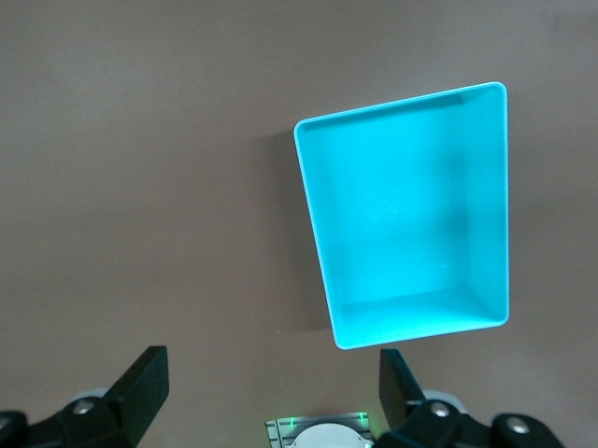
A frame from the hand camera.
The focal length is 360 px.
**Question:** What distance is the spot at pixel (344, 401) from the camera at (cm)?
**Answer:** 66.8 centimetres

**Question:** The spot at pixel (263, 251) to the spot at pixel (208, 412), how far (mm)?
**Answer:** 353 millimetres

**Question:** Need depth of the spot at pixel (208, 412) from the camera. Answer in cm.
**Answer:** 68.3 centimetres

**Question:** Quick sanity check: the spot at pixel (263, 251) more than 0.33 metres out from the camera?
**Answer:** yes

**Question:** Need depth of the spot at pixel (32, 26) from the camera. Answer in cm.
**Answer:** 47.6 centimetres

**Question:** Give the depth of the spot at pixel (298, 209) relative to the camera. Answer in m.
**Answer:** 0.550 metres

